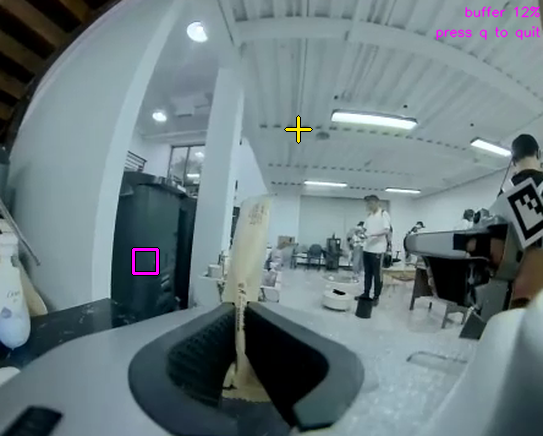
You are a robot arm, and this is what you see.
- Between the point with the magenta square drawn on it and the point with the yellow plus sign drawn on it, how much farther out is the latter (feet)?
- approx. 7.6 ft
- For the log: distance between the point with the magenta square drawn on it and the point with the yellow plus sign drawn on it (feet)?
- approx. 10.5 ft
